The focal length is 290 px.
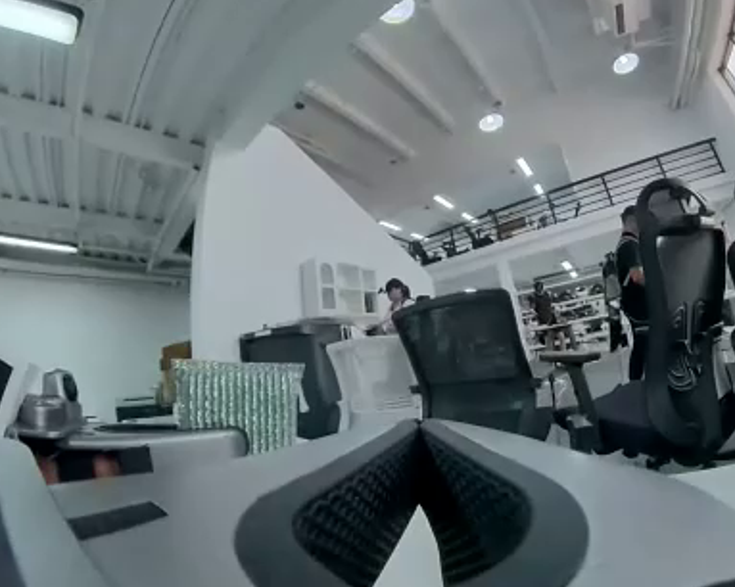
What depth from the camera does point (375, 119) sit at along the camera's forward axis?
5.470 metres

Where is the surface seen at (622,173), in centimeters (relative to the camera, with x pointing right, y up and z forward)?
(470.1, 226.0, 386.7)

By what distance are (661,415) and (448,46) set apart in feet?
18.199

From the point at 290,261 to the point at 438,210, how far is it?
14.669 ft

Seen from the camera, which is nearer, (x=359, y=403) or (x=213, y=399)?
(x=213, y=399)

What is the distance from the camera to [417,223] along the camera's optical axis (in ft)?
21.867

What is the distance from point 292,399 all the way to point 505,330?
0.825 metres

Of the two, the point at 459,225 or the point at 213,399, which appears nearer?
the point at 213,399

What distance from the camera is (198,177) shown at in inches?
87.30

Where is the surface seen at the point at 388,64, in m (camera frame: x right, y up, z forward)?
(0.217, 3.857, 4.087)

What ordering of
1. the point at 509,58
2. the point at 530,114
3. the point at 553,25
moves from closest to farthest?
the point at 553,25 → the point at 509,58 → the point at 530,114

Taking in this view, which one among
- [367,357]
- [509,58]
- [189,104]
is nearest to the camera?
[367,357]

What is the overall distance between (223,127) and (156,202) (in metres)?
1.718

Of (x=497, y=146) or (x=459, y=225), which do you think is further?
(x=459, y=225)

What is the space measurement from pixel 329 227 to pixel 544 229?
428.5 centimetres

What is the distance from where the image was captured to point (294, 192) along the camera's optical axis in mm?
3121

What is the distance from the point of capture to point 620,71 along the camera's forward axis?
302.5 centimetres

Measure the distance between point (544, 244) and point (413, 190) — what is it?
3.059 meters

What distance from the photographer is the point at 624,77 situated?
3.366 meters

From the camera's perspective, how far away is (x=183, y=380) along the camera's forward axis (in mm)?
169

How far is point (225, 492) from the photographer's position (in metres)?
0.063

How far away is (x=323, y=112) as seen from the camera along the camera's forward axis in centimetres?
517.4

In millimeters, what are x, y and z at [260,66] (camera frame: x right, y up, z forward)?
(-680, 1305, 1415)
